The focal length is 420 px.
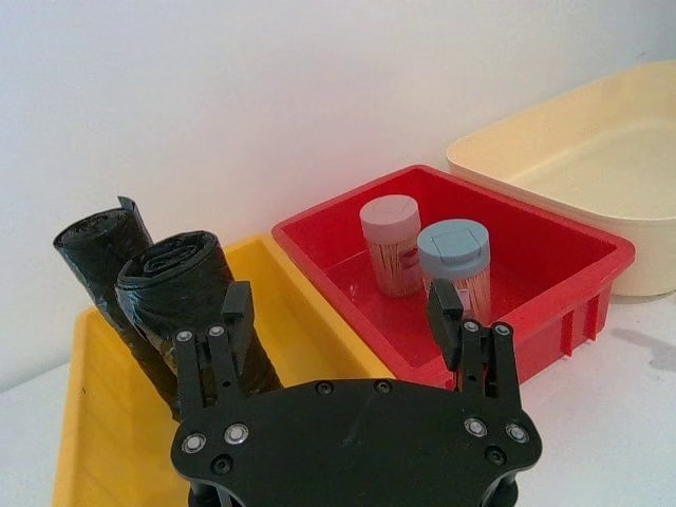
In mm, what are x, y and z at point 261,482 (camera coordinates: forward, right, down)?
(94, -17, 52)

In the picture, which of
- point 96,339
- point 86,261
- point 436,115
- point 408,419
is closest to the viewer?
point 408,419

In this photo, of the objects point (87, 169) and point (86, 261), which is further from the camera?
point (87, 169)

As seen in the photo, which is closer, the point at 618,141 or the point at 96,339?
the point at 96,339

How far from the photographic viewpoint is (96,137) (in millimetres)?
373

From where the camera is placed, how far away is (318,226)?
1.453 feet

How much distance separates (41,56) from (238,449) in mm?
380

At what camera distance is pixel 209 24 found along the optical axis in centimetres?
38.0

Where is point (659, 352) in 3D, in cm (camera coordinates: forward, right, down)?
(30.1, 23.6, 7.1)

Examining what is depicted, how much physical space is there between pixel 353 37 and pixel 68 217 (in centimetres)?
34.0

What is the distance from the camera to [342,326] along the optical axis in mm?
285

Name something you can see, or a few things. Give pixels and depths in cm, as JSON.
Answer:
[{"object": "slimmer black roll", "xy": [93, 248], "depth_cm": 24.6}, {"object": "garbage bag", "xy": [181, 277], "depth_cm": 20.0}, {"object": "yellow bin", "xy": [86, 424], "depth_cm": 26.6}]

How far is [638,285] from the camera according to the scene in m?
0.33

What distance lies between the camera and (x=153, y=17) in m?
0.36

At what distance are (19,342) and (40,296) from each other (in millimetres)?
55

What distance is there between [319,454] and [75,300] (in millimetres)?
415

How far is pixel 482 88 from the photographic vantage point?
0.54 meters

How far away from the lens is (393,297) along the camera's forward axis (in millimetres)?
404
